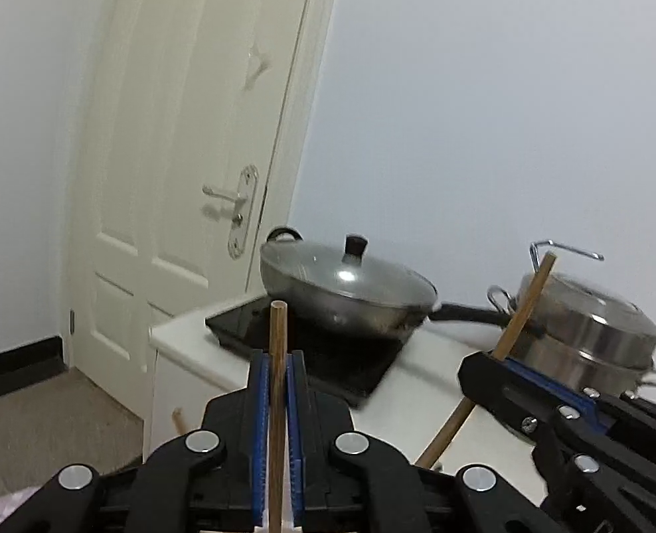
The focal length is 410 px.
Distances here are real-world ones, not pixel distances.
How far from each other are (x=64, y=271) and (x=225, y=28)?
1142 millimetres

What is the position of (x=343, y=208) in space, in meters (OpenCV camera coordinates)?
(0.037, -0.134, 0.948)

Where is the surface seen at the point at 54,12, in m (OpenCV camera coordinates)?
(-0.931, -0.908, 1.003)

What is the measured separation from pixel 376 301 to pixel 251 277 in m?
0.568

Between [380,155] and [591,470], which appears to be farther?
[380,155]

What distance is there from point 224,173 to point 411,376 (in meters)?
0.713

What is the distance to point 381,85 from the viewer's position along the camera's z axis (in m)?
0.865

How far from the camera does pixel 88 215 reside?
1.311 meters

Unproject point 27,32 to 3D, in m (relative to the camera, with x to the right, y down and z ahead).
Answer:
(-0.990, -0.808, 0.944)

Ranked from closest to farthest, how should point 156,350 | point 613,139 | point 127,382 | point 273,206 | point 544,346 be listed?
point 544,346 < point 156,350 < point 613,139 < point 273,206 < point 127,382

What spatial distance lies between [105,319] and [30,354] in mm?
441

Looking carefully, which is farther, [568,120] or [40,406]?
[40,406]

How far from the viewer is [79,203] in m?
1.324

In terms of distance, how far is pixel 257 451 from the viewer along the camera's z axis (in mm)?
76

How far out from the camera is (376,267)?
0.756 meters

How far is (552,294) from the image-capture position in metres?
0.540

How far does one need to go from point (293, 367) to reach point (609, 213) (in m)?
0.874

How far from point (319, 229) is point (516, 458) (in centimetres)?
67.0

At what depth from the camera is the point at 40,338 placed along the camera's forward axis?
140.9cm

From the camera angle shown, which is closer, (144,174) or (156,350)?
(156,350)

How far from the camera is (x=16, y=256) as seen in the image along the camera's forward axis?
1.211 m

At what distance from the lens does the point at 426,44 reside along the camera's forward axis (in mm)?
808

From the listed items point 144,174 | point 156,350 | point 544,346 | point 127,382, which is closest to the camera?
point 544,346
